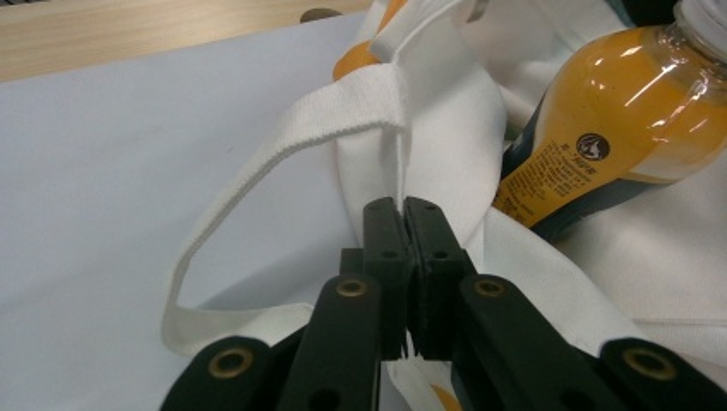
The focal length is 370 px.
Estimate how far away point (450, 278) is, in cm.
7.7
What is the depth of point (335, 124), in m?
0.093
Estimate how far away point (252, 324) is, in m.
0.175
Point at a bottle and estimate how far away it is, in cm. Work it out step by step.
Position in the image: (624, 131)
Opposite edges: (583, 48), (650, 186)
Size in the image = √((650 − 583)² + (186 − 48)²) = 153 px
Real size ≈ 5.4 cm
Distance = focal length × real size / size in the image = 370 × 5.4 / 153 = 13.1 cm
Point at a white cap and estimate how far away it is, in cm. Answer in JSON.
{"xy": [710, 33], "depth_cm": 10.2}
